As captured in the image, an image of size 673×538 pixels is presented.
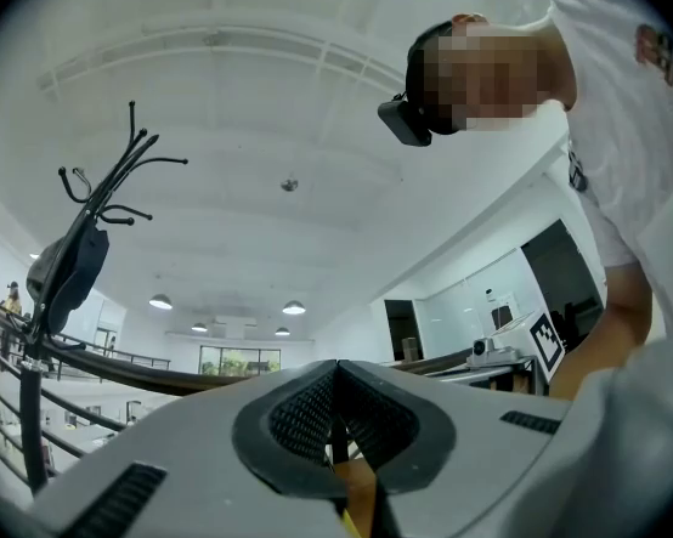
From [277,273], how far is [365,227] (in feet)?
10.930

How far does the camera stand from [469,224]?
2.073 meters

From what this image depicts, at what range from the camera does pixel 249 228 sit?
431.2cm

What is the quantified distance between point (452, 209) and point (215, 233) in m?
5.129

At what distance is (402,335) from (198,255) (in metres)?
6.441

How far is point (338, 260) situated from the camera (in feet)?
19.447

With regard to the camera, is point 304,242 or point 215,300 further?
point 215,300

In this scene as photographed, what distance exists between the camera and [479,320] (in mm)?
3903

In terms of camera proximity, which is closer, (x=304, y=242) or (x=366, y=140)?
(x=366, y=140)

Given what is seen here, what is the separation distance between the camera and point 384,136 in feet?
8.912

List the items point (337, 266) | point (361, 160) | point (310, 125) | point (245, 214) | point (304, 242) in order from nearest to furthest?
point (310, 125) → point (361, 160) → point (245, 214) → point (304, 242) → point (337, 266)

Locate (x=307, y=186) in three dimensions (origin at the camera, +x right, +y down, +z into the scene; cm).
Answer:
(-57.5, -167.6, 352.3)

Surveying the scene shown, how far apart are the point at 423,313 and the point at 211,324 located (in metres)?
8.352

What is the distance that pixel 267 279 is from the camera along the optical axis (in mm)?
6268

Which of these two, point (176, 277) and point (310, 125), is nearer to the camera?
point (310, 125)

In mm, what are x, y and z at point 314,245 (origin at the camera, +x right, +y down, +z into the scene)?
(-639, -660, 5182)

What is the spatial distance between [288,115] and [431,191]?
253.8 centimetres

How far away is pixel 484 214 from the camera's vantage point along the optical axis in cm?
192.4

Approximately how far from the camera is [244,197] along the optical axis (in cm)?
351.8

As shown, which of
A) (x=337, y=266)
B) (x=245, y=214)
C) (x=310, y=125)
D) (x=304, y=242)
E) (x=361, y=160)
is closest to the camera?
(x=310, y=125)

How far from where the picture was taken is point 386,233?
3.690 meters

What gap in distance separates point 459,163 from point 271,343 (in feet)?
27.846

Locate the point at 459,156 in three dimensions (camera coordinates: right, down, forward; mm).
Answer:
(1799, -1667, 2160)
